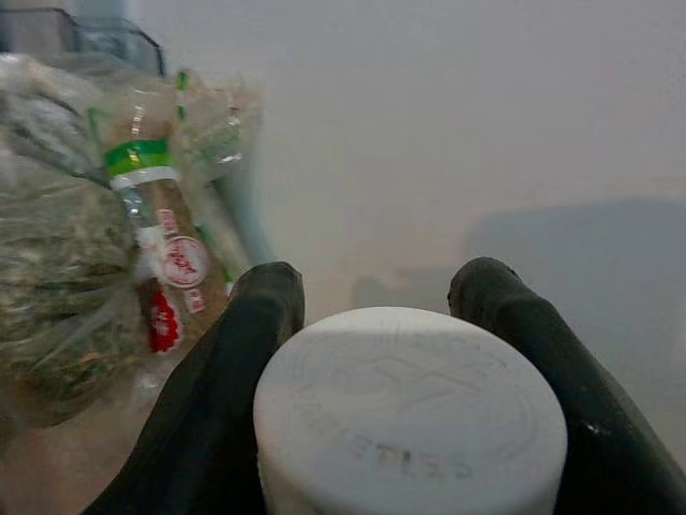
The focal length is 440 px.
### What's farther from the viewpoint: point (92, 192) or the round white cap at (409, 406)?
point (92, 192)

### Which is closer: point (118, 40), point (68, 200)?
point (68, 200)

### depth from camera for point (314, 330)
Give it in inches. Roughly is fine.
approx. 3in

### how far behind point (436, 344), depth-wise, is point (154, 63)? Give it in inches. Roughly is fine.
approx. 5in

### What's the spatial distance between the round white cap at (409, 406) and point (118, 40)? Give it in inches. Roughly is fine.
approx. 8in

